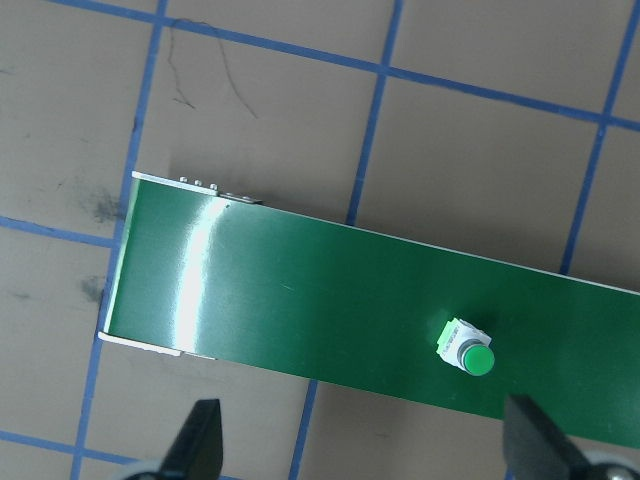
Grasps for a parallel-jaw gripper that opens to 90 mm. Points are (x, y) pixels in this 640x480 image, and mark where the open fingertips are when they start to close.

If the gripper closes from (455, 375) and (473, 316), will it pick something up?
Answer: Yes

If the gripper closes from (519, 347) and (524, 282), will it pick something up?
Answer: No

